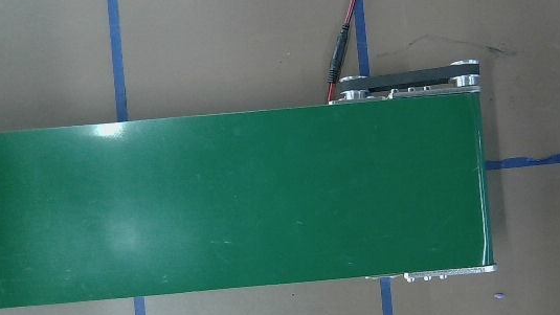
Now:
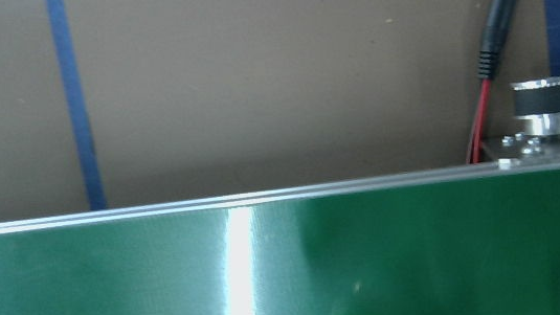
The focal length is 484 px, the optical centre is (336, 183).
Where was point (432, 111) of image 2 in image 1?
[307, 96]
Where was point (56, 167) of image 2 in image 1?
[99, 114]
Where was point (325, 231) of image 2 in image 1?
[254, 129]
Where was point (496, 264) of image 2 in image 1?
[326, 145]
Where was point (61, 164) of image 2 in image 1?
[103, 113]
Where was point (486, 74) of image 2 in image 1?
[331, 80]
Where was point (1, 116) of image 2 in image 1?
[70, 84]
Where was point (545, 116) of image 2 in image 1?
[352, 92]
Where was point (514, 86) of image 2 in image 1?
[339, 80]
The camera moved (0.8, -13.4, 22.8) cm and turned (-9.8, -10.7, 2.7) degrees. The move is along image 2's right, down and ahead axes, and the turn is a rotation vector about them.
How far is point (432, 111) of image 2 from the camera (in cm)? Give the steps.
Same point in image 1: (307, 96)
Lens distortion: small
Corrected for the turn = (307, 96) rotated by (9.8, 10.7, -2.7) degrees = (392, 5)
Disparity in y = 5 - 111 = -106 px
Pixels from centre = 5 - 183 = -178 px
Depth = (focal length * move down - pixels from centre * move ahead) / disparity = (484 * (-13.4) - (-178) * 22.8) / (-106) = (-6485.6 - (-4058.4)) / (-106) = -2427.2 / (-106) = 22.9 cm
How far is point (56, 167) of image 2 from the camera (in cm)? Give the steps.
Same point in image 1: (99, 114)
Lens distortion: small
Corrected for the turn = (99, 114) rotated by (9.8, 10.7, -2.7) degrees = (192, 44)
Disparity in x = 192 - 56 = 136 px
Pixels from centre = 192 - 336 = -144 px
Depth = (focal length * move right - pixels from centre * move ahead) / disparity = (484 * 0.8 - (-144) * 22.8) / 136 = (387.2 - (-3283.2)) / 136 = 3670.4 / 136 = 27.0 cm
